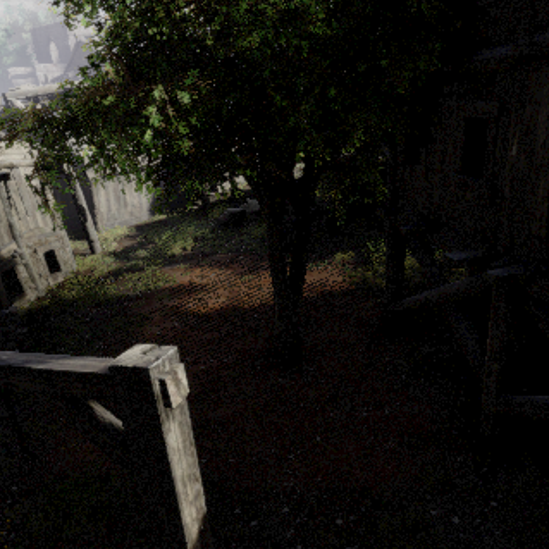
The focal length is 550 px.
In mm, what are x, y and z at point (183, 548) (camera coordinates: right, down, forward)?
(-585, 1757, 3310)

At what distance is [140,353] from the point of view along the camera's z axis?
3163mm

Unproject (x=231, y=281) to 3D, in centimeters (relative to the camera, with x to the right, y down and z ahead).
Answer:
(-147, 37, 1846)

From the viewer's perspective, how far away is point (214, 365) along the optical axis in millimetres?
13124

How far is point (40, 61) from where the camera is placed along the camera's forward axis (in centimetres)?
7094

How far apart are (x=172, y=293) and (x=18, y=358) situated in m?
14.5

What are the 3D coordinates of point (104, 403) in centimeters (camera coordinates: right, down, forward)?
(-382, 295, 1195)

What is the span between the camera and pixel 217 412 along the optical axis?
441 inches

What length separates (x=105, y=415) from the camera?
11.4ft

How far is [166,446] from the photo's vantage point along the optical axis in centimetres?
309

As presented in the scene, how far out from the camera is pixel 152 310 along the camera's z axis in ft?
55.2

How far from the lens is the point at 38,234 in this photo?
19.4 metres

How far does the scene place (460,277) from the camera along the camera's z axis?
1573 cm
